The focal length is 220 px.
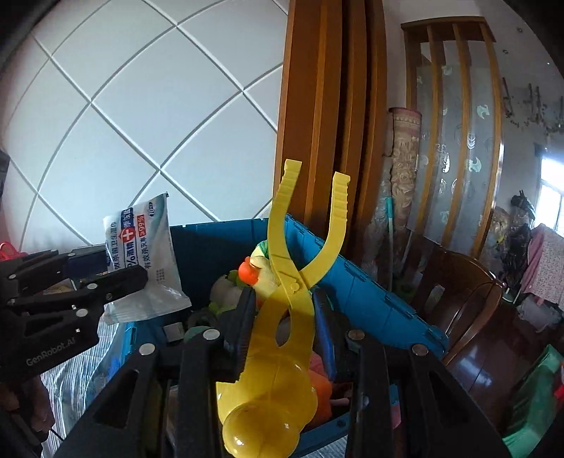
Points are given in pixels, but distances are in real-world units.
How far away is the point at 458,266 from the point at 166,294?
105.3cm

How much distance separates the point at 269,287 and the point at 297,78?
2.345 feet

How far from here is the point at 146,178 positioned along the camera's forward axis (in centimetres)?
65.5

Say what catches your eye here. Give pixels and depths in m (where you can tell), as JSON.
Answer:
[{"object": "yellow plastic snowball clamp", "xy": [286, 317]}, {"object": "wooden post", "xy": [317, 123], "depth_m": 0.712}]

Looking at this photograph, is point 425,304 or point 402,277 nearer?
point 425,304

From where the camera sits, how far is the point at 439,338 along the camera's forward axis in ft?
0.74

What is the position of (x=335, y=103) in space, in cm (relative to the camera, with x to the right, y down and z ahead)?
(20.3, -51.0, 68.6)

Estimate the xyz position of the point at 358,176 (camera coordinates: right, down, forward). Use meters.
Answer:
(0.346, -0.279, 0.912)

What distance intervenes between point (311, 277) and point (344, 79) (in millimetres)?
899

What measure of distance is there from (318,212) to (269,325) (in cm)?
78.2

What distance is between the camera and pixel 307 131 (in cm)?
73.7

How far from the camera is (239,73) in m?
0.63

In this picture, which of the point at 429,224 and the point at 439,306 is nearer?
the point at 439,306

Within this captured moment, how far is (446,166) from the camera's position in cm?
97.8

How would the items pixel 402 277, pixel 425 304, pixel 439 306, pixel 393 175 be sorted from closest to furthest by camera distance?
1. pixel 439 306
2. pixel 425 304
3. pixel 393 175
4. pixel 402 277

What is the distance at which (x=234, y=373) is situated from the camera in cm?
6.0

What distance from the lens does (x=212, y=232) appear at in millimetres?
600

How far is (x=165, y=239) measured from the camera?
153mm
